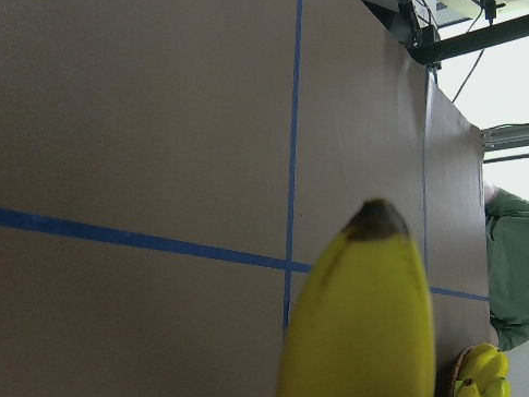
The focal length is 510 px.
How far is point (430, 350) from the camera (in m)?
0.117
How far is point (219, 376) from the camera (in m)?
0.431
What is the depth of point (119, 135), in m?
0.367
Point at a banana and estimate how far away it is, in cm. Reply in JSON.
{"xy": [357, 367], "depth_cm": 10.5}
